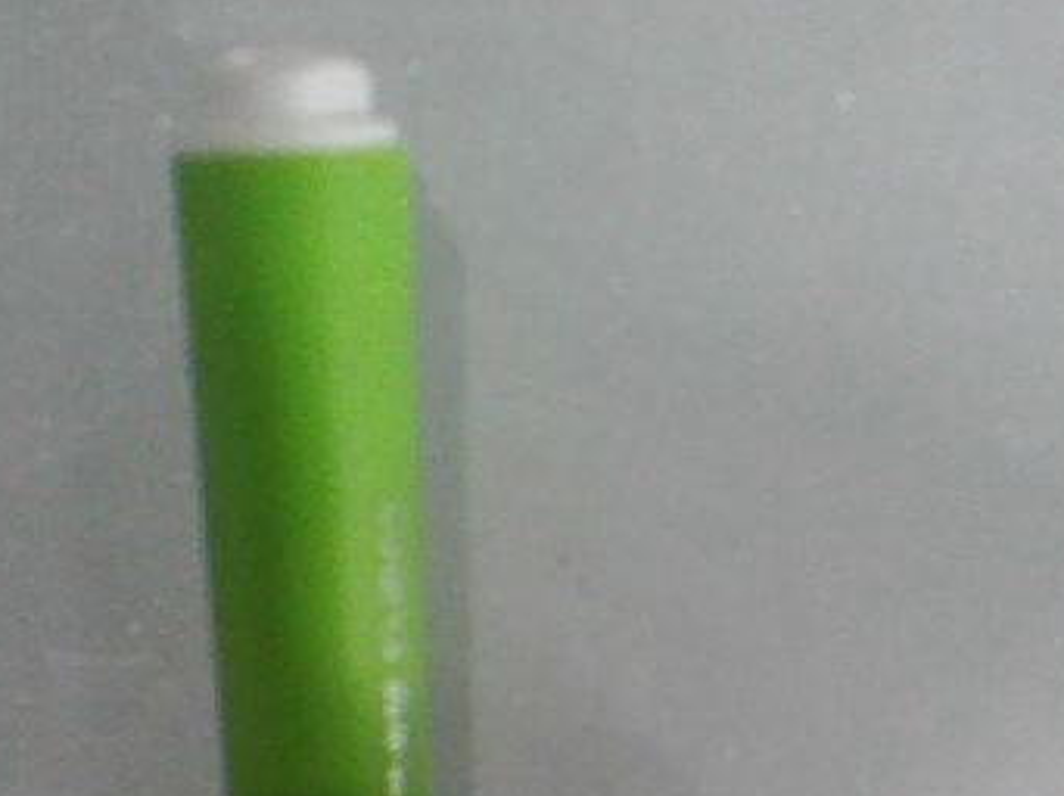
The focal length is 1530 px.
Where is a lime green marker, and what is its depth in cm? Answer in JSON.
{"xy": [290, 172], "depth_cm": 9.2}
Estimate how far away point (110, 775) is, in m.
0.126
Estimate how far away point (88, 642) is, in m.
0.122
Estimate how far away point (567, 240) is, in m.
0.112
